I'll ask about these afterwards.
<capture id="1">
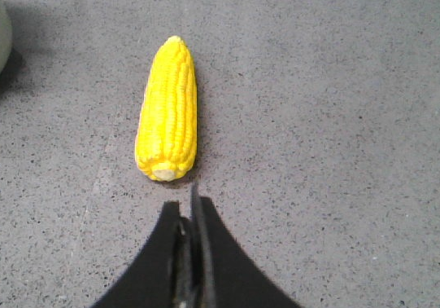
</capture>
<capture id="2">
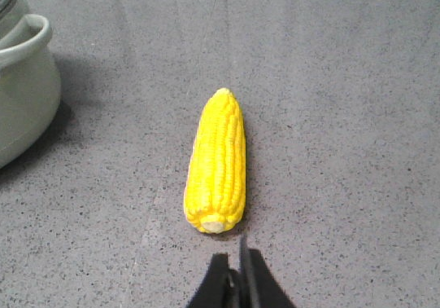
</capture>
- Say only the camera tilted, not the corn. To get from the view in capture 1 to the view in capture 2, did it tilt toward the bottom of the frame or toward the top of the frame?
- toward the top of the frame
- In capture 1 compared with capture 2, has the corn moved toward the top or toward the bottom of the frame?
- toward the top
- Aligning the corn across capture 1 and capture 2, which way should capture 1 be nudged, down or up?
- down
